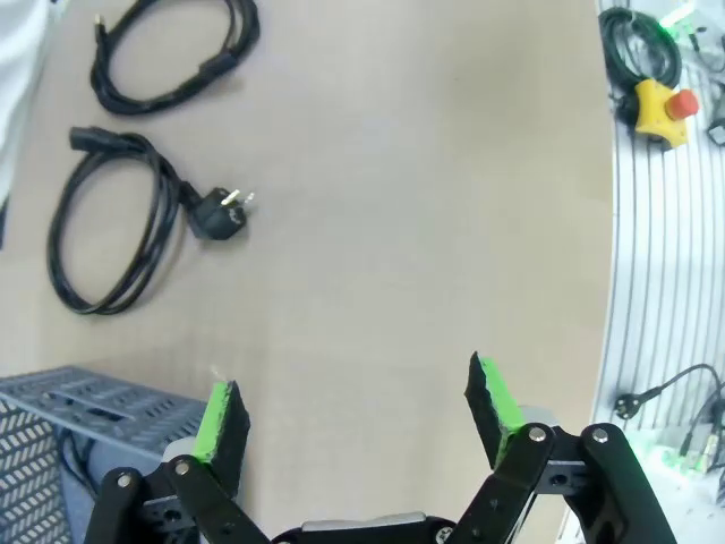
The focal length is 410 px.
[request] whats closer to the camera the surface at [220, 507] or the surface at [108, 224]
[reply] The surface at [220, 507]
[request] So how far away from us is the plug coil @ [210, 212] in this picture (cm)?
[reply] Approx. 28.6 cm
[request] Next, the distance between the plug coil @ [210, 212] and the surface at [459, 358]. Answer in cm.
[reply] Approx. 22.3 cm
[request] distance the surface at [23, 299] and the thin coil @ [210, 71]
Answer in cm.
[reply] Approx. 28.9 cm
